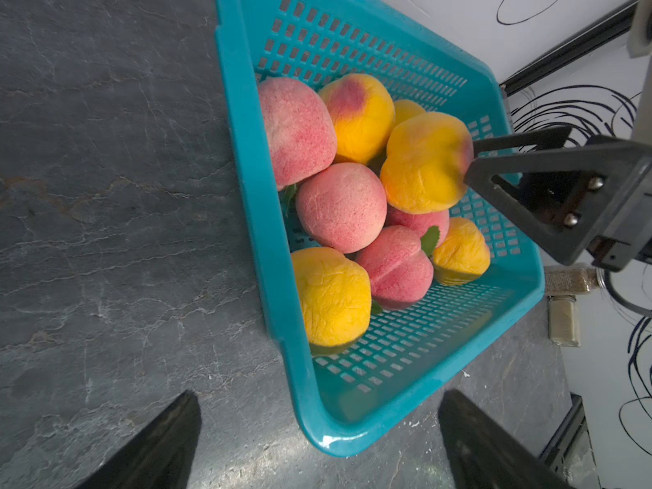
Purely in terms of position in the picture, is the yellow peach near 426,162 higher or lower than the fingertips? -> higher
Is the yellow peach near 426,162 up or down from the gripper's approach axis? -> up
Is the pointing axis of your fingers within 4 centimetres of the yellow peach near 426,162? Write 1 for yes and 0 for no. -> 0
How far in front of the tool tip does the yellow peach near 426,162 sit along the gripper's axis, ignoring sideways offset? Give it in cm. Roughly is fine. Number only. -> 15
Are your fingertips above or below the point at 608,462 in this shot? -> above
